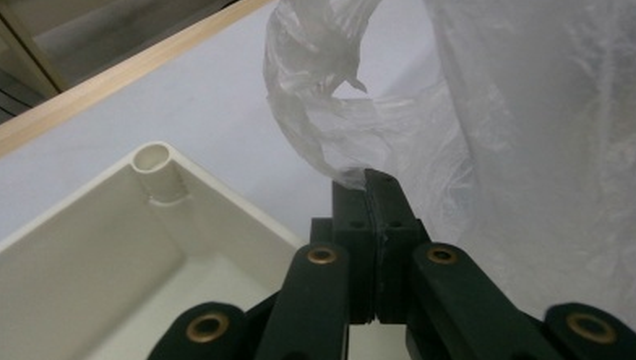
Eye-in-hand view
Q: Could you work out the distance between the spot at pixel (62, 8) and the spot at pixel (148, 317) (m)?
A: approx. 1.39 m
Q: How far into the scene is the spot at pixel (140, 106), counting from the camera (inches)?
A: approx. 12 in
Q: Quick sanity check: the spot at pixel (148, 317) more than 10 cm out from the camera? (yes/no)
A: yes
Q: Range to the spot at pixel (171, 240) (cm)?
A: approx. 20 cm
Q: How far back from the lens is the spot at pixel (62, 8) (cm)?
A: approx. 118 cm
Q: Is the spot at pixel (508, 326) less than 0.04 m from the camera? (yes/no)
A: no
